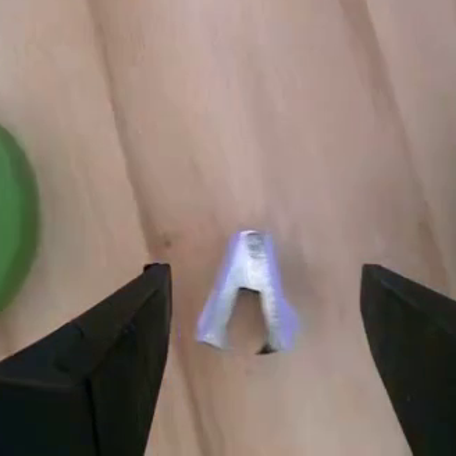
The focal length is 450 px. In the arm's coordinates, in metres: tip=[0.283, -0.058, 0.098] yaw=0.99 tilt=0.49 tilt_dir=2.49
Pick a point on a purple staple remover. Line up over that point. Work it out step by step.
Purple staple remover: pixel (248, 273)
Where the gripper would land: (244, 281)
Offset right in the picture ≈ 0.001 m
Offset up in the picture ≈ 0.004 m
Picture right, in the arm's axes = (cos(yaw), sin(yaw)) = (cos(0.99), sin(0.99)) = (0.549, 0.836)
Picture up, in the arm's axes = (-sin(yaw), cos(yaw)) = (-0.836, 0.549)
Move = offset right * picture right + offset up * picture up = 0.001 * (0.549, 0.836) + 0.004 * (-0.836, 0.549) = (-0.003, 0.003) m
Target = tip + move = (0.283, -0.058) + (-0.003, 0.003) = (0.280, -0.055) m
Length of the move = sqrt((-0.003)^2 + 0.003^2) = 0.004 m
Lined up before the move (within 0.02 m)? 0.004 < 0.02, so yes
